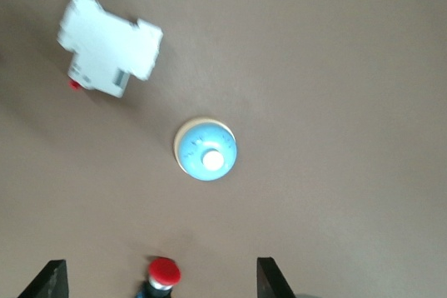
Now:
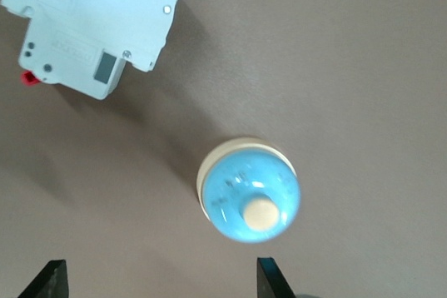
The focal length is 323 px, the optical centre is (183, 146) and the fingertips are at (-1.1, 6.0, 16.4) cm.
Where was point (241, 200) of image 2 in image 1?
[201, 153]
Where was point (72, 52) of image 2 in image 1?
[100, 70]
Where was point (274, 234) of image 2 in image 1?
[221, 173]
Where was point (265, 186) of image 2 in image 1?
[215, 144]
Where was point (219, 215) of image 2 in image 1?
[188, 163]
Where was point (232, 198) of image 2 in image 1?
[196, 152]
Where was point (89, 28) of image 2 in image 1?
[110, 56]
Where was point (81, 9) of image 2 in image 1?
[106, 46]
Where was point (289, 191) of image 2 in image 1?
[229, 146]
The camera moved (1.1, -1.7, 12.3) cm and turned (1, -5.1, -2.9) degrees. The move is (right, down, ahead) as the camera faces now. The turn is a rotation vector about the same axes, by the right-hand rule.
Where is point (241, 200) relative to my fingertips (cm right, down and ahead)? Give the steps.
Match in image 1: (201, 153)
Lens distortion: small
Corrected for the turn = (201, 153) rotated by (-1, 5.1, 2.9) degrees = (230, 160)
Disparity in y = 160 - 200 = -40 px
Pixels from centre = 160 - 146 = 14 px
Depth = (focal length * move down - pixels from centre * move ahead) / disparity = (323 * (-1.7) - 14 * 12.3) / (-40) = (-549.1 - 172.2) / (-40) = -721.3 / (-40) = 18.0 cm
Right of the camera = (x - centre x) * depth / focal length = (241 - 183) * 18.0 / 323 = 3.2 cm
Down from the camera = (y - centre y) * depth / focal length = (200 - 146) * 18.0 / 323 = 3.0 cm
Offset = (right, down, depth) - fingertips = (3.2, 3.0, 18.0) - (-1.1, 6.0, 16.4) = (4.3, -3.0, 1.6) cm
Between the fingers? no
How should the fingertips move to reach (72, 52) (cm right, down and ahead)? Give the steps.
Match in image 1: (100, 70)
Lens distortion: small
Corrected for the turn = (100, 70) rotated by (-1, 5.1, 2.9) degrees = (134, 74)
Disparity in x = 134 - 72 = 62 px
Pixels from centre = 134 - 183 = -49 px
Depth = (focal length * move right - pixels from centre * move ahead) / disparity = (323 * 1.1 - (-49) * 12.3) / 62 = (355.3 - (-602.7)) / 62 = 958 / 62 = 15.5 cm
Right of the camera = (x - centre x) * depth / focal length = (72 - 183) * 15.5 / 323 = -5.3 cm
Down from the camera = (y - centre y) * depth / focal length = (52 - 146) * 15.5 / 323 = -4.5 cm
Offset = (right, down, depth) - fingertips = (-5.3, -4.5, 15.5) - (-1.1, 6.0, 16.4) = (-4.2, -10.5, -0.9) cm
Between the fingers? no
